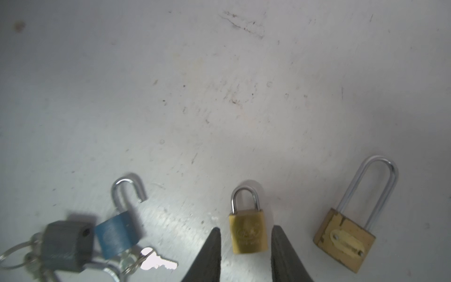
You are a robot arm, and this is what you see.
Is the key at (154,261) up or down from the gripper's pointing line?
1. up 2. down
2
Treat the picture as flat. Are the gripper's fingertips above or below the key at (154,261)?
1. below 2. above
2
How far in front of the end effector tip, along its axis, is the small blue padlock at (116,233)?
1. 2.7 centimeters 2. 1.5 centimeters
2
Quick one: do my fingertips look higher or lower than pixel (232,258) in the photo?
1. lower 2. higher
2
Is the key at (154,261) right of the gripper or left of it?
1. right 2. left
2
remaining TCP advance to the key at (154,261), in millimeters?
10 millimeters.
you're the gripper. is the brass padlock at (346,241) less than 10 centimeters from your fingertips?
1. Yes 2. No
1
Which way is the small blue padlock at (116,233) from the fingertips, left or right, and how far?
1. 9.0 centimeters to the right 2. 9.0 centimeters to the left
2
